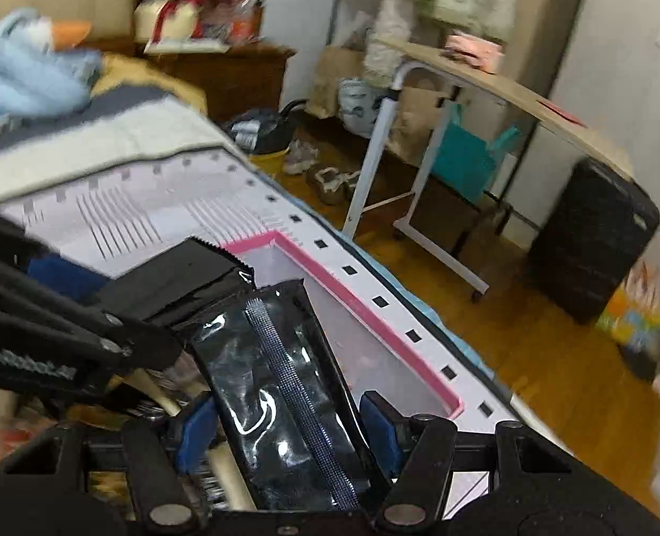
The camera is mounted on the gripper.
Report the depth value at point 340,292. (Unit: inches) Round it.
The depth is 11 inches.
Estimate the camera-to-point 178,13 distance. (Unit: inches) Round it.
Its depth is about 37 inches.
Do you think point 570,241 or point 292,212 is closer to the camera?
Point 292,212 is in front.
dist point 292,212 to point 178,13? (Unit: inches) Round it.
It's about 35 inches.
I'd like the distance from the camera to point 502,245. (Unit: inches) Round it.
That's 59 inches.
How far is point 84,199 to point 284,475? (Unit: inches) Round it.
Approximately 20 inches.
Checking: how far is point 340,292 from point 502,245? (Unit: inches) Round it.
approx 55 inches
